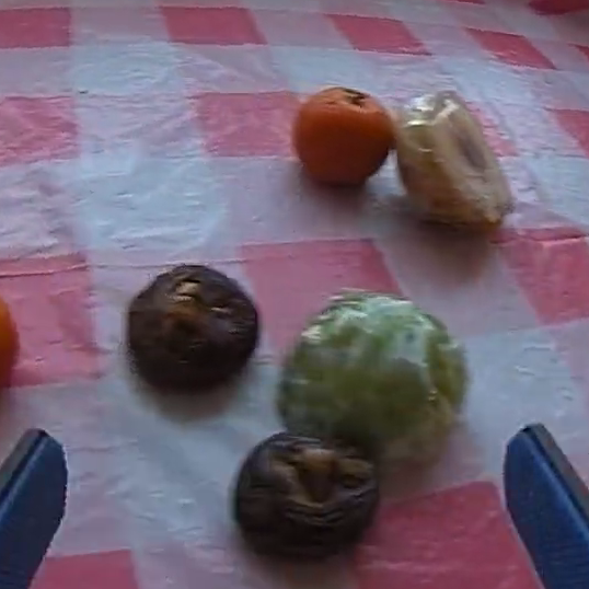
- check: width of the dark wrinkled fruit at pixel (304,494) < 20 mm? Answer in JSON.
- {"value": false}
